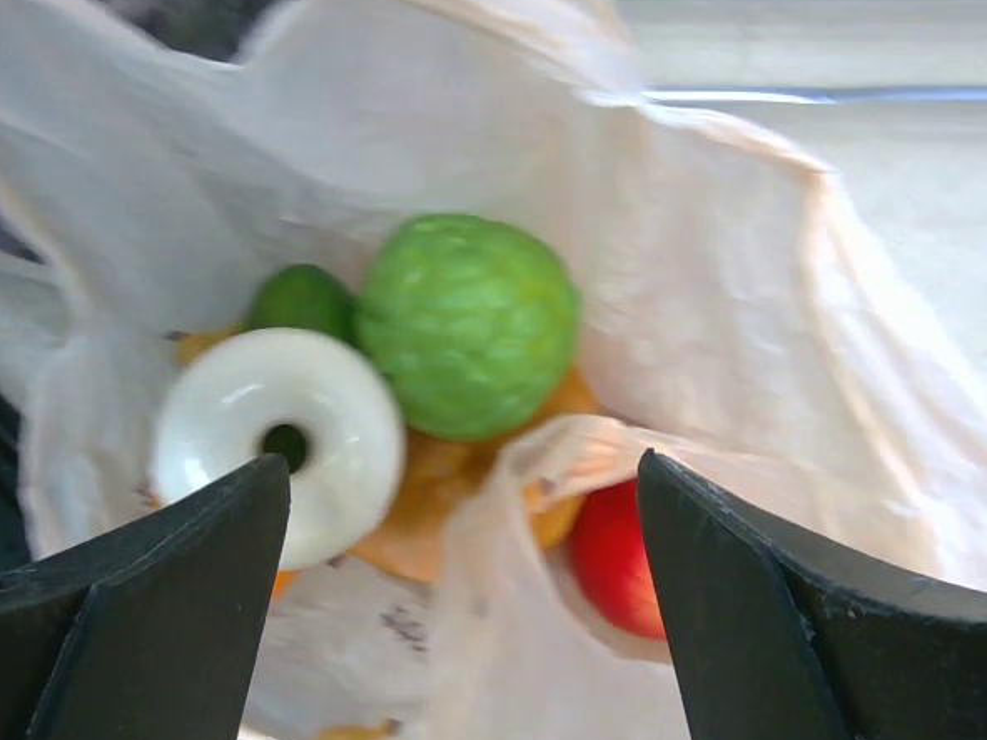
Looking at this photo, which direction (right or left) should the gripper shift to line up with the red toy apple? right
Would a straight-line move of 1.1in from the gripper's fingertips be enough to reach the green fruit near x=470, y=304? Return a boolean. false
Within the camera frame, is the red toy apple situated up or down from the green fruit near x=470, y=304? down
